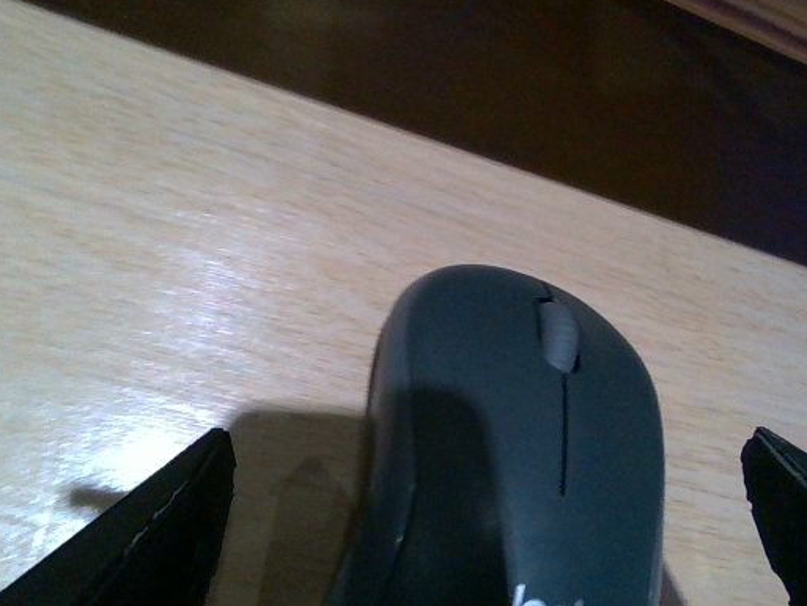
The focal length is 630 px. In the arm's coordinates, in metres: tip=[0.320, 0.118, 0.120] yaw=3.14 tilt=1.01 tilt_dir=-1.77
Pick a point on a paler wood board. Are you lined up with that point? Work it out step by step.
Paler wood board: at (165, 243)
Going straight down, the gripper lands at: (480, 453)
Error right in the picture ≈ -0.057 m
Error up in the picture ≈ 0.044 m
Picture right, in the arm's axes = (cos(yaw), sin(yaw)) = (cos(3.14), sin(3.14)) = (-1.000, 0.002)
Picture up, in the arm's axes = (-sin(yaw), cos(yaw)) = (-0.002, -1.000)
Move = error right · picture right + error up · picture up = -0.057 · (-1.000, 0.002) + 0.044 · (-0.002, -1.000) = (0.057, -0.044) m
New position = tip + move = (0.320, 0.118) + (0.057, -0.044) = (0.377, 0.074) m
Distance to move = √(0.057² + (-0.044)²) = 0.072 m
Lined up (within 0.02 m)? 0.072 ≥ 0.02, so no
